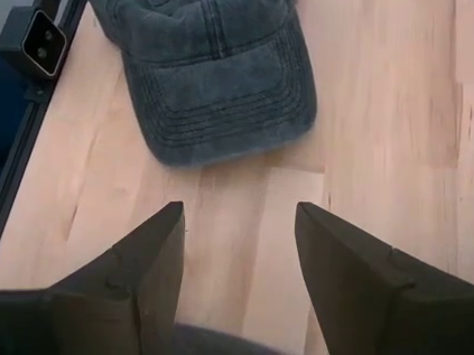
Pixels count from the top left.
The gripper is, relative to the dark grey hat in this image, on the right.
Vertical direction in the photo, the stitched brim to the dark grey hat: up.
